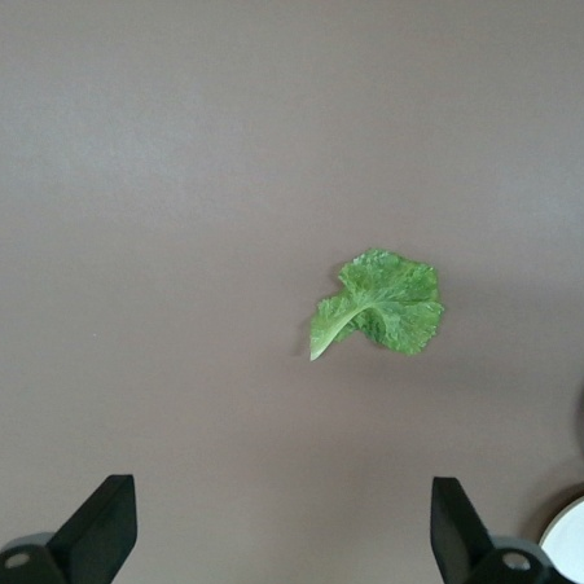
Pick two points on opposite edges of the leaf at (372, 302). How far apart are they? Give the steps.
True size ≈ 14.2 cm
Edges: (317, 305), (437, 299)
Size in the image = √((437 − 317)² + (305 − 299)²) = 120 px
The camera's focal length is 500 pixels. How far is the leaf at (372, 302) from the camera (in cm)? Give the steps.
Depth = focal length × true size ÷ size in the image = 500 × 14.2 ÷ 120 = 59.2 cm
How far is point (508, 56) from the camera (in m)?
0.55
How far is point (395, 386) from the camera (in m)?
0.62
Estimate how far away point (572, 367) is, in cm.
62.9
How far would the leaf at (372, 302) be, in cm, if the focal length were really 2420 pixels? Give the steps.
Depth = focal length × true size ÷ size in the image = 2420 × 14.2 ÷ 120 = 286.4 cm
